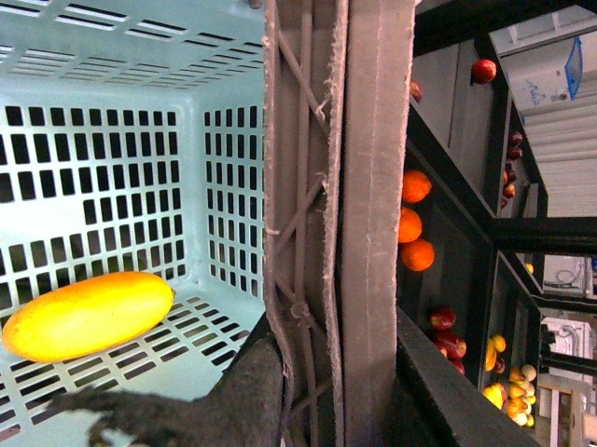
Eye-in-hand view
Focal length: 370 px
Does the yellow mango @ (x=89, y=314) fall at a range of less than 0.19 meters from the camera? No.
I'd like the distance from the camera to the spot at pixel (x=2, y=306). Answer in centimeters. 29.2 centimeters.
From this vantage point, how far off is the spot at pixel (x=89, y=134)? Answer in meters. 0.303 meters.
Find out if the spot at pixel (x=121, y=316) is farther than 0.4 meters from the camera No.
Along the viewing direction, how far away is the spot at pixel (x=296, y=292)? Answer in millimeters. 80 millimeters.
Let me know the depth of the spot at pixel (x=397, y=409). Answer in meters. 0.073 meters.
